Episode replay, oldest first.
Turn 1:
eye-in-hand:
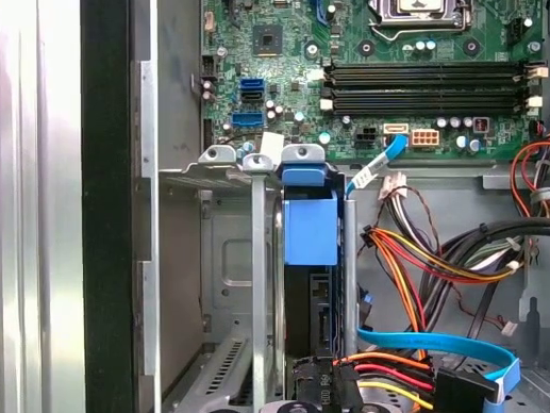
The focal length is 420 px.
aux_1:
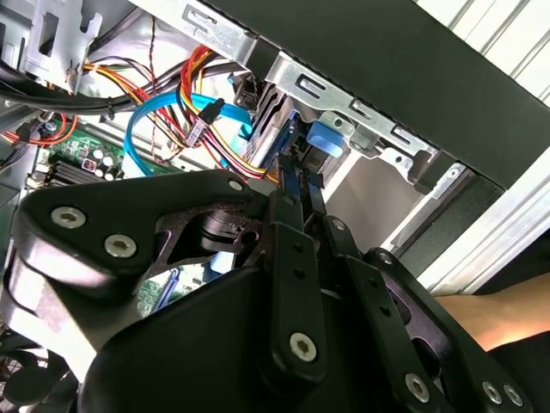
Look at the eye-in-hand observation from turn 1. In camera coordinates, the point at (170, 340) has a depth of 9 in.
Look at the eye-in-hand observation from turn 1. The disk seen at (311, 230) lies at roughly 7 in from the camera.
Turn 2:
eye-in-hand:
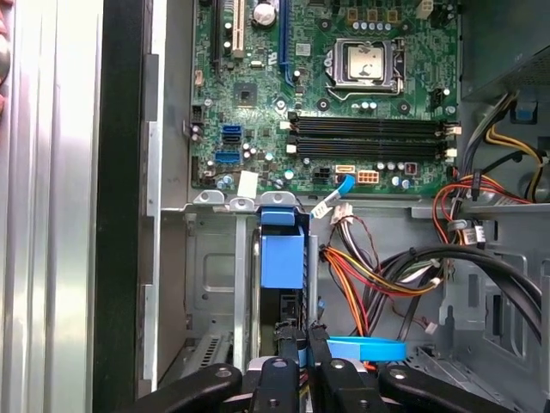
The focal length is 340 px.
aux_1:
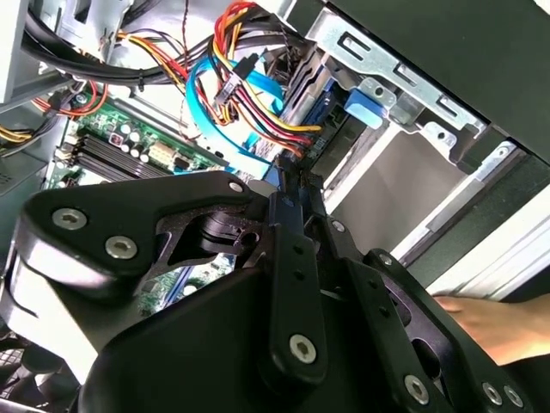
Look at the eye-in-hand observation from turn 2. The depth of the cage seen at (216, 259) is 13 in.
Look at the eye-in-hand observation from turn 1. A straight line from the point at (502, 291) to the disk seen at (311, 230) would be 9 in long.
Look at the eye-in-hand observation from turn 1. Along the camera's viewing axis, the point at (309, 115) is 12 in out.
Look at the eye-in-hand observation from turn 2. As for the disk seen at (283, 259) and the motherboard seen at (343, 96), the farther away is the motherboard.
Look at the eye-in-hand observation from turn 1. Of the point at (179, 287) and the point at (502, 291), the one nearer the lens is the point at (179, 287).
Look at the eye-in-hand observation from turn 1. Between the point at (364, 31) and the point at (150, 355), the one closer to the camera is the point at (150, 355).
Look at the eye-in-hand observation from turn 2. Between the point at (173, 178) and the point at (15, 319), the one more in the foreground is the point at (173, 178).
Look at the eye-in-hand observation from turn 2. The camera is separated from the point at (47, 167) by 13 in.
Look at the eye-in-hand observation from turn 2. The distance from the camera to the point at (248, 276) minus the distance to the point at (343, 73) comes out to -5 in.
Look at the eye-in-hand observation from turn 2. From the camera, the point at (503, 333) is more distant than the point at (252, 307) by 5 in.
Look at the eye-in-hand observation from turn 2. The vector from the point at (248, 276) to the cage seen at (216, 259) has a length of 6 in.
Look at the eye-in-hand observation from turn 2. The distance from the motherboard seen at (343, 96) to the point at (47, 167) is 12 in.
